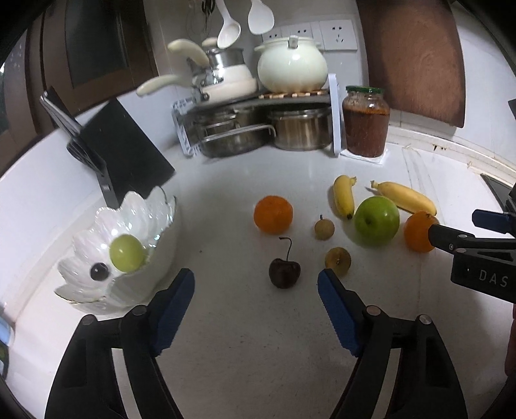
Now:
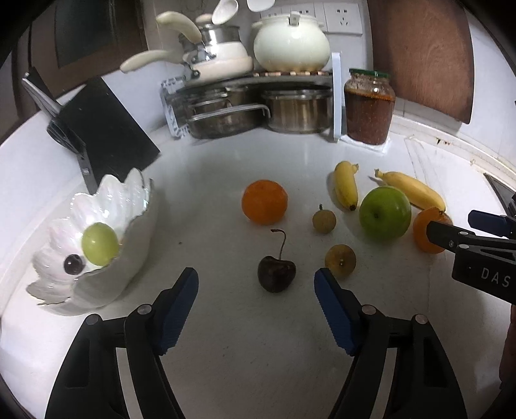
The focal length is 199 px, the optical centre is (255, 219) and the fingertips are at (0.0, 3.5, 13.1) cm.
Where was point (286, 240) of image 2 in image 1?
[292, 245]
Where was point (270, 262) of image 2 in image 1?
[279, 263]
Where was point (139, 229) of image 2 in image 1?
[167, 239]
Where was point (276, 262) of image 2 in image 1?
[284, 263]
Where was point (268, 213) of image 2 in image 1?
[276, 224]
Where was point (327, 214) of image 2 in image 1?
[326, 223]
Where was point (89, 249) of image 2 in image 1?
[117, 258]
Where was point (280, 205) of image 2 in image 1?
[287, 216]
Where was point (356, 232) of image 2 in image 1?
[352, 237]
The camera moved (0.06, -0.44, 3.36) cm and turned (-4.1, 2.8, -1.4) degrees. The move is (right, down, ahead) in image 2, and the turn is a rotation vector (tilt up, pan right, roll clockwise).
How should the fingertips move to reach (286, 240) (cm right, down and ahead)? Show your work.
Same point in image 1: (292, 245)
Lens distortion: small
Corrected for the turn = (292, 245) rotated by (4.1, -2.8, 1.4) degrees = (281, 231)
Disparity in y = 231 - 240 = -9 px, too small to triangulate
Depth ~ 18.5 cm
Right of the camera = (x - centre x) * depth / focal length = (286 - 255) * 18.5 / 199 = 2.9 cm
Down from the camera = (y - centre y) * depth / focal length = (240 - 219) * 18.5 / 199 = 2.0 cm
From the fingertips = (right, down, depth) - fingertips = (2.9, 2.0, 18.5) - (0.0, 3.5, 13.1) = (2.9, -1.5, 5.4) cm
Between the fingers? no
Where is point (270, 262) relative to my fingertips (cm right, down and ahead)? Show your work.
Same point in image 1: (279, 263)
Lens distortion: small
Corrected for the turn = (279, 263) rotated by (4.1, -2.8, 1.4) degrees = (268, 249)
Disparity in y = 249 - 262 = -13 px
Pixels from centre = 249 - 219 = 30 px
Depth = (focal length * move down - pixels from centre * move ahead) / disparity = (199 * (-0.44) - 30 * 3.36) / (-13) = (-87.56 - 100.8) / (-13) = -188.36 / (-13) = 14.5 cm
Right of the camera = (x - centre x) * depth / focal length = (270 - 255) * 14.5 / 199 = 1.1 cm
Down from the camera = (y - centre y) * depth / focal length = (262 - 219) * 14.5 / 199 = 3.1 cm
From the fingertips = (right, down, depth) - fingertips = (1.1, 3.1, 14.5) - (0.0, 3.5, 13.1) = (1.1, -0.4, 1.4) cm
Between the fingers? maybe
